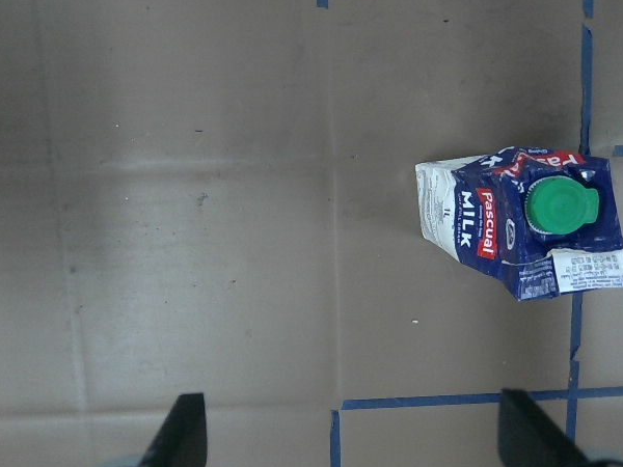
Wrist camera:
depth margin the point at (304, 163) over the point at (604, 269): 18.0 cm
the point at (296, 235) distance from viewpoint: 45.3 cm
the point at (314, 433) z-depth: 48.2 cm
